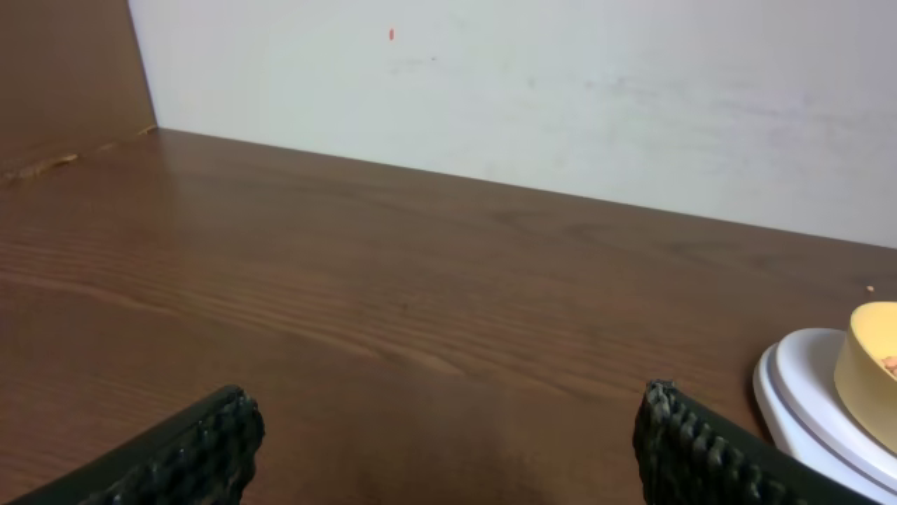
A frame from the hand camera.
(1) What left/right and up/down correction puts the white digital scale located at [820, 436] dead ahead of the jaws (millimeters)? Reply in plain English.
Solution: To center the white digital scale on the tool axis, the gripper moves 220 millimeters right and 144 millimeters down.
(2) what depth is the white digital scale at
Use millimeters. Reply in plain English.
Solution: From the viewpoint of this photo, the white digital scale is 268 millimeters away.
